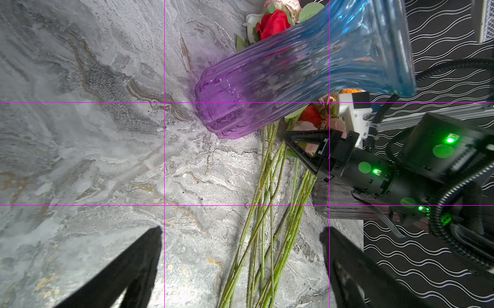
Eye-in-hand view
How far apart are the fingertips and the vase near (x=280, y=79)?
13.2 cm.
